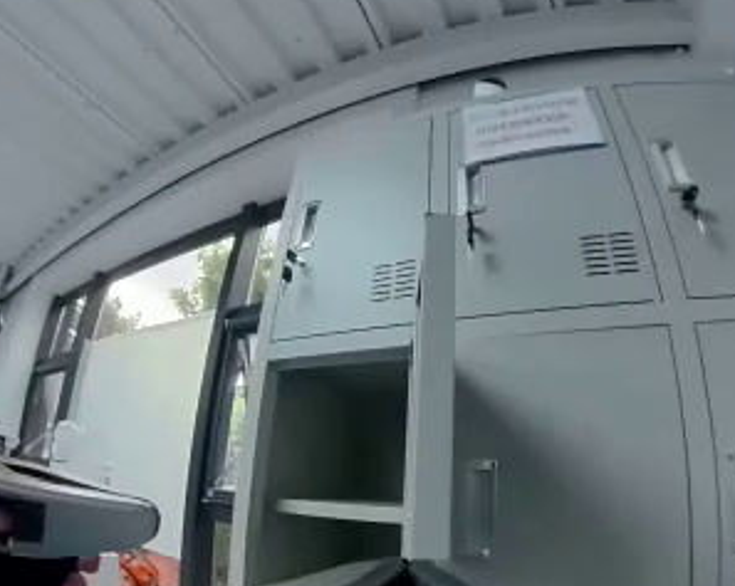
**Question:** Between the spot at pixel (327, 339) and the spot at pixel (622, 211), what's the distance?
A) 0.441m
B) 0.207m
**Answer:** A

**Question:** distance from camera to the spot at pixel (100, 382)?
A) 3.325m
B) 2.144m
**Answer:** B

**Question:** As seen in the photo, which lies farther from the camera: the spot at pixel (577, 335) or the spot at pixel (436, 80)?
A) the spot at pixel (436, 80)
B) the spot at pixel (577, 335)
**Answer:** A

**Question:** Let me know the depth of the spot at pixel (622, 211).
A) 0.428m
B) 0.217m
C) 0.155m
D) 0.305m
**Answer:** A

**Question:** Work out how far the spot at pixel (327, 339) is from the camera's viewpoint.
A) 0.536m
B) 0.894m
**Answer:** A

